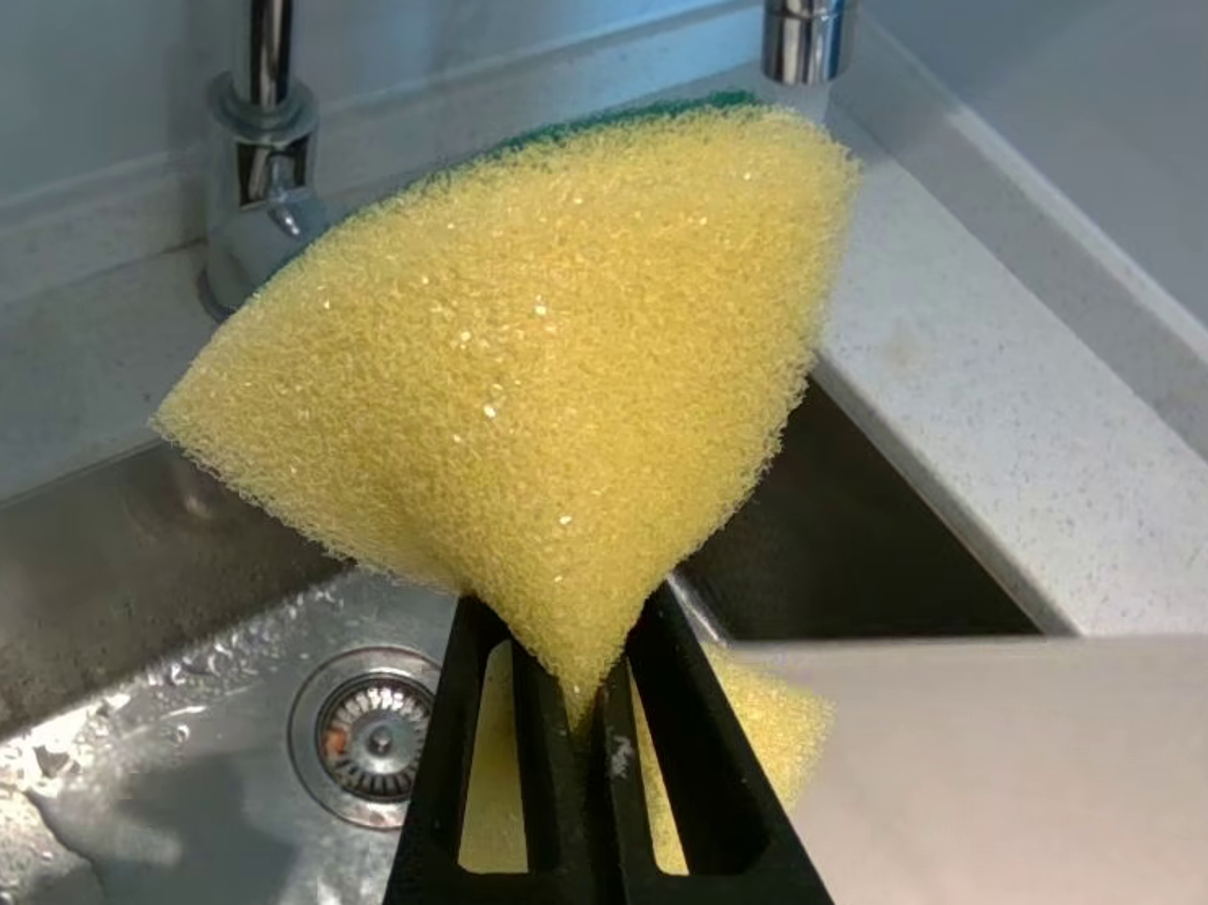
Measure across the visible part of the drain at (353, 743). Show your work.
Actual span ≈ 9.6 cm
Opposite edges: (336, 813), (377, 649)
Span in the image = sqrt((377 - 336)^2 + (813 - 649)^2) = 169 px
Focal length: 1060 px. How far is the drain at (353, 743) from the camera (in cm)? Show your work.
Depth = focal length * actual span / span in the image = 1060 * 9.6 / 169 = 60.2 cm
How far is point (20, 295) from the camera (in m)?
0.46
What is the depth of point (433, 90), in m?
0.50
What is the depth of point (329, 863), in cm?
54.1
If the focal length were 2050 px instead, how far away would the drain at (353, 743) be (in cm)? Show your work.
Depth = focal length * actual span / span in the image = 2050 * 9.6 / 169 = 116.4 cm
